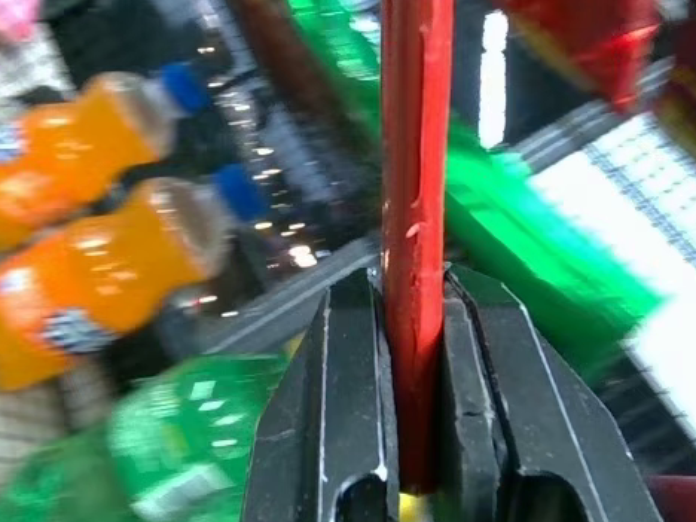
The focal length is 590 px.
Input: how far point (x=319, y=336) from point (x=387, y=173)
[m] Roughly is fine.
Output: 0.02 meters.
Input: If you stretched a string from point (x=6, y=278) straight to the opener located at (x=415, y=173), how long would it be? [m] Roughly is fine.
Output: 0.27 meters.
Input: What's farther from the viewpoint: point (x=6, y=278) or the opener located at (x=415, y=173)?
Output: Point (x=6, y=278).
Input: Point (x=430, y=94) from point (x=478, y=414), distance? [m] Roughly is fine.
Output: 0.04 meters.
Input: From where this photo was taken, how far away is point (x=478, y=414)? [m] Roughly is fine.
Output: 0.07 meters.
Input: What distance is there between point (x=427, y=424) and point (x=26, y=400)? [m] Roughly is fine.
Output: 0.30 meters.
